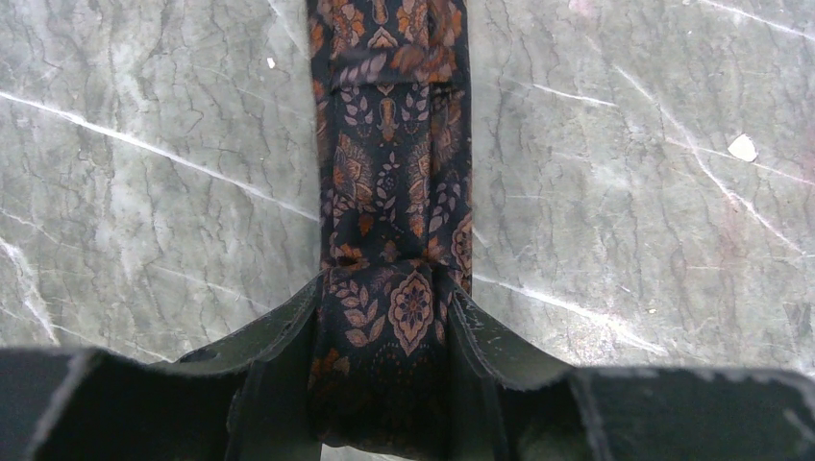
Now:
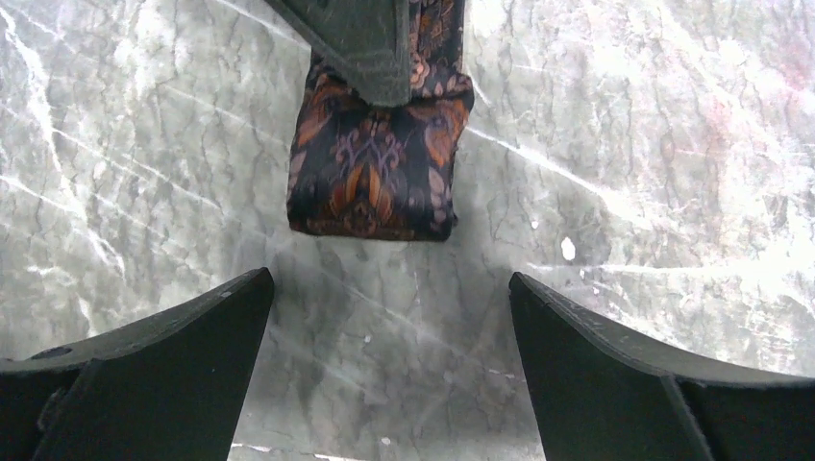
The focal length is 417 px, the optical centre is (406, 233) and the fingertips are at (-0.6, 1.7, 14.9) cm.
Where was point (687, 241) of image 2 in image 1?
[705, 363]
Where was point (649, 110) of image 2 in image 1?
[656, 227]
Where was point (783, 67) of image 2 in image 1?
[800, 158]
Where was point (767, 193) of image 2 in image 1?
[788, 301]
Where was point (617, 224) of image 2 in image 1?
[631, 354]
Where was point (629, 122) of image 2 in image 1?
[636, 243]
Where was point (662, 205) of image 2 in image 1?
[677, 328]
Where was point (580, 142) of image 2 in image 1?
[585, 272]
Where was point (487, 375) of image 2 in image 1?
out of view
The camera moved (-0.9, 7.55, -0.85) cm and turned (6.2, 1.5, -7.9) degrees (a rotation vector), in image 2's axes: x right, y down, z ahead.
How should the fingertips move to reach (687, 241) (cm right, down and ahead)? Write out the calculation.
In image 1: (705, 363)
Lens distortion: small
With the camera's turn undone = (705, 363) rotated by (-6.2, -1.5, 7.9) degrees = (678, 452)
Disparity in y = 452 - 241 = 211 px
Pixels from centre = 452 - 233 = 219 px
Depth = (focal length * move down - pixels from centre * move ahead) / disparity = (417 * 7.55 - 219 * (-0.85)) / 211 = (3148.35 - (-186.15)) / 211 = 3334.5 / 211 = 15.8 cm
Right of the camera ~ 10.8 cm
Down from the camera ~ 0.3 cm
From the fingertips = (right, down, depth) - fingertips = (10.8, 0.3, 15.8) - (-0.6, 1.7, 14.9) = (11.4, -1.4, 0.9) cm
Would the fingertips close on that exact spot? no
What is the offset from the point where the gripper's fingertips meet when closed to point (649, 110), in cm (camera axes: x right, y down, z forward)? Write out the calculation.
In image 1: (656, 227)
Lens distortion: small
With the camera's turn undone = (656, 227) rotated by (-6.2, -1.5, 7.9) degrees = (639, 305)
Disparity in y = 305 - 110 = 195 px
Pixels from centre = 305 - 233 = 72 px
Depth = (focal length * move down - pixels from centre * move ahead) / disparity = (417 * 7.55 - 72 * (-0.85)) / 195 = (3148.35 - (-61.2)) / 195 = 3209.55 / 195 = 16.5 cm
Right of the camera = (x - centre x) * depth / focal length = (649 - 406) * 16.5 / 417 = 9.6 cm
Down from the camera = (y - centre y) * depth / focal length = (110 - 233) * 16.5 / 417 = -4.9 cm
From the fingertips = (right, down, depth) - fingertips = (9.6, -4.9, 16.5) - (-0.6, 1.7, 14.9) = (10.2, -6.6, 1.6) cm
Would the fingertips close on that exact spot? no
